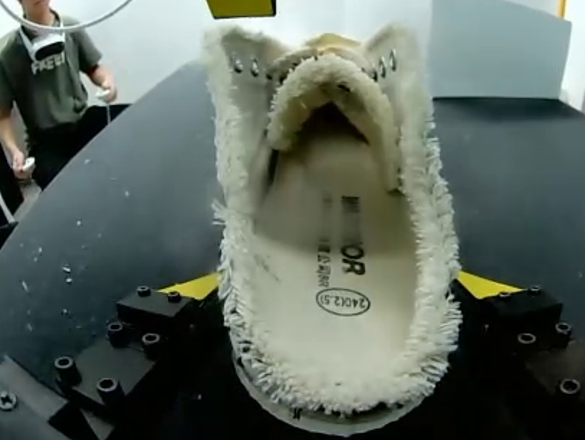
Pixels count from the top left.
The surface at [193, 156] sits 23 cm from the camera.
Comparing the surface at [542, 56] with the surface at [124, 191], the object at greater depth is the surface at [542, 56].
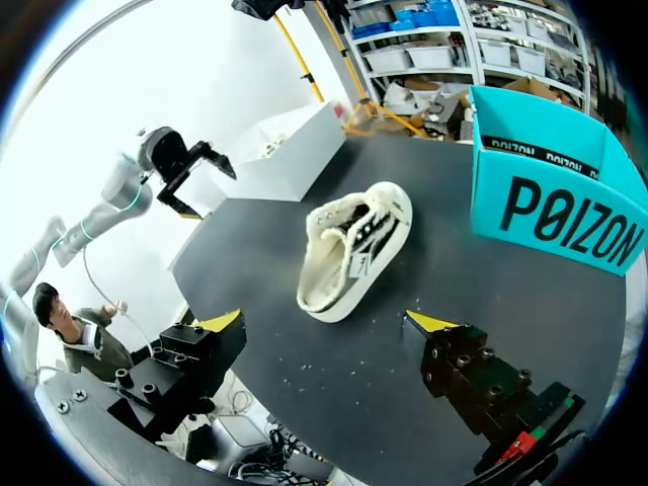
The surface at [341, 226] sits 32 cm from the camera.
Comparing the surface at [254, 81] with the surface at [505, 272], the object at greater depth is the surface at [254, 81].
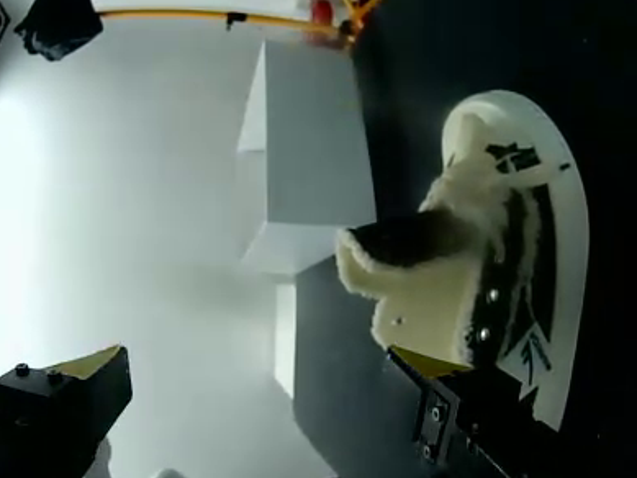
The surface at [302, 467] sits 156 cm from the camera.
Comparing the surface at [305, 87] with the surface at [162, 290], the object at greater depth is the surface at [162, 290].
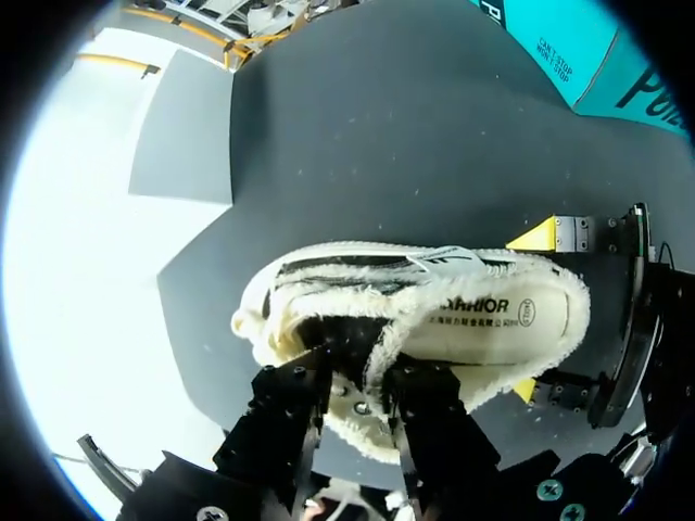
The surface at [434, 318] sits 13 cm from the camera.
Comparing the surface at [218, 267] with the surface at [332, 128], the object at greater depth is the surface at [218, 267].
